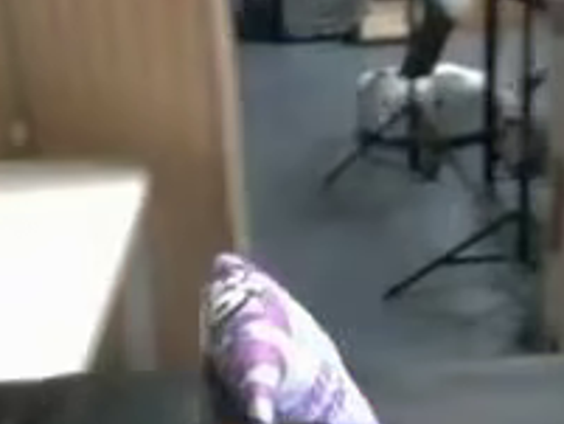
Give me the depth of the point at <531, 108>.
A: 260 centimeters
B: 500 centimeters
A
Give me the depth of the point at <411, 113>.
A: 620 centimeters
B: 361 centimeters
B
Give me the depth of the point at <43, 209>.
A: 101 centimeters
B: 143 centimeters
A
Give me the depth of the point at <458, 175>.
A: 784 centimeters
B: 350 centimeters
C: 1173 centimeters
D: 524 centimeters
B
Give me the depth of the point at <458, 85>.
A: 116 centimeters
B: 209 centimeters
C: 673 centimeters
D: 375 centimeters
D
